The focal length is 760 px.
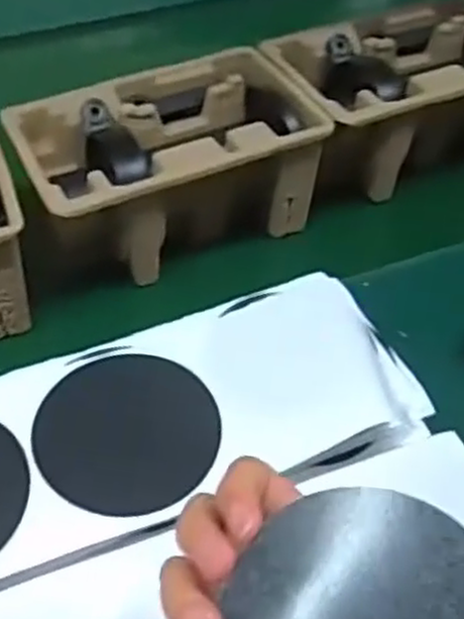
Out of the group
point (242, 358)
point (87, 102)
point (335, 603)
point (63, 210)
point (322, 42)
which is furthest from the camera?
point (322, 42)

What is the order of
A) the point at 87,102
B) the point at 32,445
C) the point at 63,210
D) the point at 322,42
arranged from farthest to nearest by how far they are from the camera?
the point at 322,42 → the point at 87,102 → the point at 63,210 → the point at 32,445

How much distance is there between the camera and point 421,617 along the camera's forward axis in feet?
0.761

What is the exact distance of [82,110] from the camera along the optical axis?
1.964 ft

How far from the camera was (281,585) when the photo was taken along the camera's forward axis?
0.801 feet

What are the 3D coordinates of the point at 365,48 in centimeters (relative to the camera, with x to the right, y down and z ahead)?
(11.9, -23.2, 67.5)

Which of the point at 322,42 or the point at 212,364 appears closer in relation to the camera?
the point at 212,364

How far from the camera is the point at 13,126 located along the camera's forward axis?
572 mm

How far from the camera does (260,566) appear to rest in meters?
0.249

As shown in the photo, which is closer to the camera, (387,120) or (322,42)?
(387,120)

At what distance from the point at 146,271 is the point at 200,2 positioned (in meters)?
0.587

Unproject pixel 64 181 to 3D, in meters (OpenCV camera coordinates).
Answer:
(-0.123, -0.094, 0.551)

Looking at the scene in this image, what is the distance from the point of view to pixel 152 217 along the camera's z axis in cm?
56.3

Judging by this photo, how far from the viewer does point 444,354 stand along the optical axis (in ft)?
1.833

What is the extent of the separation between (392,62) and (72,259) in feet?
1.104

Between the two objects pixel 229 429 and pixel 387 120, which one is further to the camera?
pixel 387 120

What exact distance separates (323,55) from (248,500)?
1.675ft

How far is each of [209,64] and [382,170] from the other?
176 millimetres

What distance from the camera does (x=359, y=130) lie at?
0.622m

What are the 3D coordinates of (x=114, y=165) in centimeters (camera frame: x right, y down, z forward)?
(-8.7, -10.7, 55.6)

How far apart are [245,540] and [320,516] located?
2.6cm

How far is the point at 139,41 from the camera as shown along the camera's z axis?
1.049 meters

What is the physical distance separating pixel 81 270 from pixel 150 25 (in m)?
0.567
